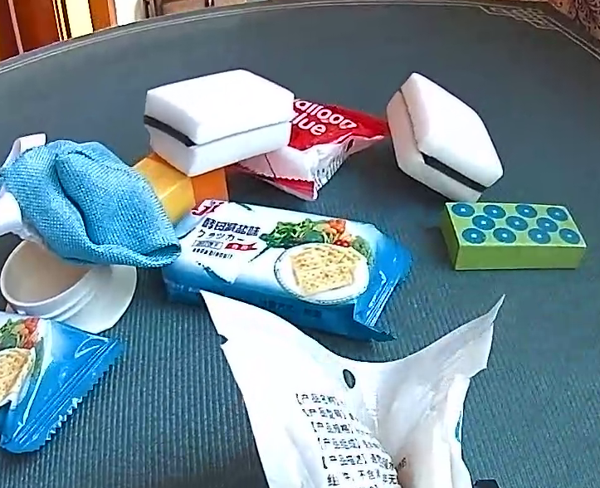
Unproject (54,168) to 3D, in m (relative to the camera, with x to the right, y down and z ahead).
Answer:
(-0.084, -0.030, 0.160)

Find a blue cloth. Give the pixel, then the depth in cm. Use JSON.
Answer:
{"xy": [86, 202], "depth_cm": 16.4}

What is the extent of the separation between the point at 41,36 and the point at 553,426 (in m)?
1.504

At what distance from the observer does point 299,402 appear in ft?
0.319

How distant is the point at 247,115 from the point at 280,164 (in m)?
0.034

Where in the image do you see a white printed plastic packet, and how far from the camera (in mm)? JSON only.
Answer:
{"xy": [377, 443], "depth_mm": 98}

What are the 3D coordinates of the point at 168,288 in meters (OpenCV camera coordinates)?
(-0.052, 0.016, 0.199)

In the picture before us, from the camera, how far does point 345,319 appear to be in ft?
0.575

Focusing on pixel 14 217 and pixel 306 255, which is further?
pixel 306 255

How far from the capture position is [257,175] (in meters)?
0.239

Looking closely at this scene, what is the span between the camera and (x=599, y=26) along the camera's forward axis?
1.555 ft

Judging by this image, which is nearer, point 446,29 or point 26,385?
point 26,385

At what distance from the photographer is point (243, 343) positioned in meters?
0.104

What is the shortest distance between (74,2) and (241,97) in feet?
4.714

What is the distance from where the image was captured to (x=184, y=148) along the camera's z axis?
207 millimetres

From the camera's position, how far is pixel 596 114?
32.9cm

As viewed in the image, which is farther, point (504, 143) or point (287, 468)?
point (504, 143)

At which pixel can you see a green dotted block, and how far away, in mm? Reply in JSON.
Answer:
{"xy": [514, 236], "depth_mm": 204}

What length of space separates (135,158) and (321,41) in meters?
0.202

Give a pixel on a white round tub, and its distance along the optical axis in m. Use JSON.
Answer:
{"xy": [61, 285], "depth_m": 0.190}

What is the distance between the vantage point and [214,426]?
0.163 m

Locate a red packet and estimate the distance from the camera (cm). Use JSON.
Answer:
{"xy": [319, 144], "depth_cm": 24.1}
